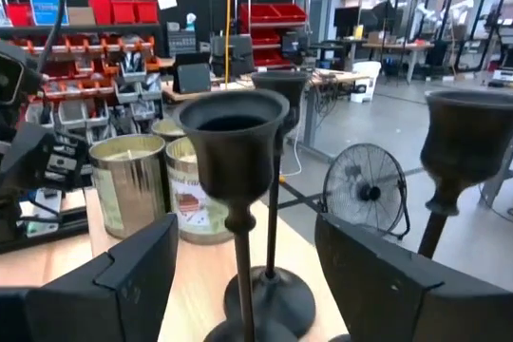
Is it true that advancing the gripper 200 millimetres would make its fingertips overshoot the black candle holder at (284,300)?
yep
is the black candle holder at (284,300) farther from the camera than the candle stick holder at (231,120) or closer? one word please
farther
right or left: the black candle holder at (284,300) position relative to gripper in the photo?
right
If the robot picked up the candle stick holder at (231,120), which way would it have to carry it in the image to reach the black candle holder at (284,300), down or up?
down
